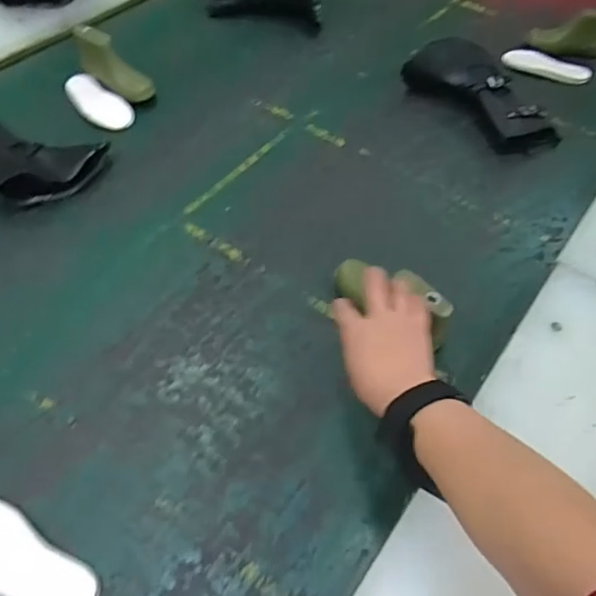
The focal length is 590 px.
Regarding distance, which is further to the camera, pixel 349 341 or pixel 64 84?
pixel 64 84

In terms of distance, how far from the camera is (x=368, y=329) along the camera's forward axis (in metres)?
0.51

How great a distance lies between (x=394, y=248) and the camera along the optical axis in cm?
75.6

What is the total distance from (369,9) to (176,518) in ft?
3.20

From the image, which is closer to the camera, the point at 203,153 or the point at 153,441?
the point at 153,441

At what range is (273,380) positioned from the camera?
621 millimetres

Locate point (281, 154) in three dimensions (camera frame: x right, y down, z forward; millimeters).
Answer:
(-24, -208, 848)

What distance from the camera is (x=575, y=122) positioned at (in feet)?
3.12

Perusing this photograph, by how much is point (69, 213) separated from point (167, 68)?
365 millimetres

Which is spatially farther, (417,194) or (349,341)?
(417,194)

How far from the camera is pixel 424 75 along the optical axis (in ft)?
3.02

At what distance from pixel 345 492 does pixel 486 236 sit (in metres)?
0.41

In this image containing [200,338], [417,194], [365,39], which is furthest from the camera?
[365,39]

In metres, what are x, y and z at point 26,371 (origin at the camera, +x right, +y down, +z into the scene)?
(-0.280, 0.075, 0.608)

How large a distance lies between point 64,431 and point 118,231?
271 millimetres

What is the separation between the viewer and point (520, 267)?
28.37 inches

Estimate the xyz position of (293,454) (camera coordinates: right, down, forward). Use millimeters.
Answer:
(-5, 152, 569)

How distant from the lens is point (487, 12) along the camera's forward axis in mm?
1175

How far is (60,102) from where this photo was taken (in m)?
0.88

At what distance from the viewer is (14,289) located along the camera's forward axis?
66.6 centimetres

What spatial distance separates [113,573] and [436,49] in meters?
0.83

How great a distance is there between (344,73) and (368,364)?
0.66m

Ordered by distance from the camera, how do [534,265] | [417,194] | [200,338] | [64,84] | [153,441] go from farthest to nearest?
[64,84], [417,194], [534,265], [200,338], [153,441]
